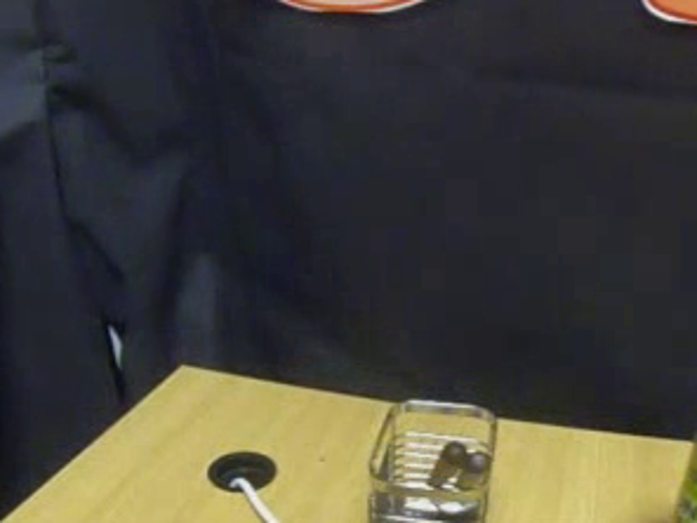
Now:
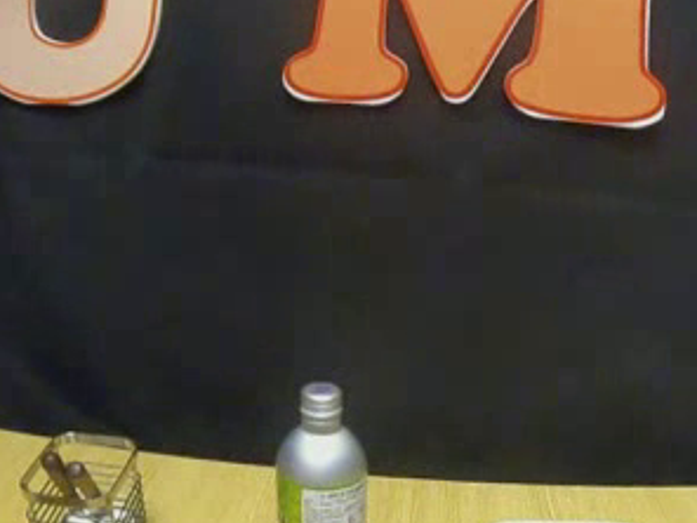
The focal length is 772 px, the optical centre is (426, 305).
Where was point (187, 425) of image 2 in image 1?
[489, 378]
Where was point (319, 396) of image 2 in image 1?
out of view
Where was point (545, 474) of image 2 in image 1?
out of view
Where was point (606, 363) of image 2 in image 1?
out of view
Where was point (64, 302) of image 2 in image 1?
[350, 238]
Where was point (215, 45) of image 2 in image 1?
out of view
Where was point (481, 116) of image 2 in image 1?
out of view
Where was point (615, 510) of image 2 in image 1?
out of view
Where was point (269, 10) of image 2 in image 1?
out of view
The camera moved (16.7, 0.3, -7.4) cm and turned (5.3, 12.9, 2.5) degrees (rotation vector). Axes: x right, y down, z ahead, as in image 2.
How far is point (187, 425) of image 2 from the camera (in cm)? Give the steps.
Same point in image 1: (489, 378)
Lens distortion: too large to triangulate
Estimated depth ≈ 85.5 cm
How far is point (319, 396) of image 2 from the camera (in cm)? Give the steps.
Same point in image 1: out of view, so can't triangulate
Estimated depth ≈ 48.3 cm
